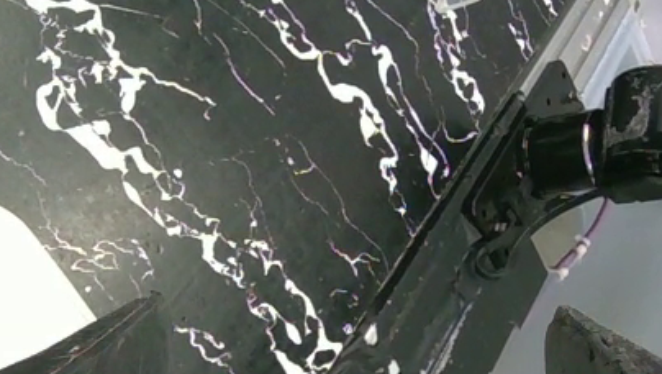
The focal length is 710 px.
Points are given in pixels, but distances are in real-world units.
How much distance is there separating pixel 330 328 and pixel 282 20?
0.591 feet

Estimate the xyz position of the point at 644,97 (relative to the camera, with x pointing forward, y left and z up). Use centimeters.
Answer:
(47.4, -21.3, 6.1)

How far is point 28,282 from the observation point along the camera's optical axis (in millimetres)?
289

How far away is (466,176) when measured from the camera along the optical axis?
51.8 centimetres

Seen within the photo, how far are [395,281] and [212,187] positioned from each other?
5.84 inches

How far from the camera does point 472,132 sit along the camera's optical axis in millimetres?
529

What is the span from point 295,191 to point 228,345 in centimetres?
9.5

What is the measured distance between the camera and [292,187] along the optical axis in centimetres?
40.5

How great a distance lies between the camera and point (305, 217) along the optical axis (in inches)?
16.11

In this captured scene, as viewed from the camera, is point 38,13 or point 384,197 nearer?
point 38,13

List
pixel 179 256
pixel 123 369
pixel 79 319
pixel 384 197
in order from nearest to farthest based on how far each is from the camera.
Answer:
1. pixel 123 369
2. pixel 79 319
3. pixel 179 256
4. pixel 384 197

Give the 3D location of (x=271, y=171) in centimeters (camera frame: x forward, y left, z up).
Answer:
(39.6, 3.3, 0.8)

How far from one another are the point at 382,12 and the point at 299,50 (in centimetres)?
8.3

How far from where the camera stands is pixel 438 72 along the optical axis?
0.51m

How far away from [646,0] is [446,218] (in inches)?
16.20

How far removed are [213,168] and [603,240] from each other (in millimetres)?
437

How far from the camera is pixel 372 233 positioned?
44.5 cm

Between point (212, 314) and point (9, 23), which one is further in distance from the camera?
point (212, 314)

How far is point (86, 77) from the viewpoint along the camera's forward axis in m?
0.33

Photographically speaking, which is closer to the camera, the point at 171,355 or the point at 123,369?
the point at 123,369

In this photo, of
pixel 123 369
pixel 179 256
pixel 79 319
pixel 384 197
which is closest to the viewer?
pixel 123 369

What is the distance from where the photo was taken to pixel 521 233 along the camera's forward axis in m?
0.55

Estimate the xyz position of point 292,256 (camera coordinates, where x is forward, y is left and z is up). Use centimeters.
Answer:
(40.0, 2.1, -3.9)
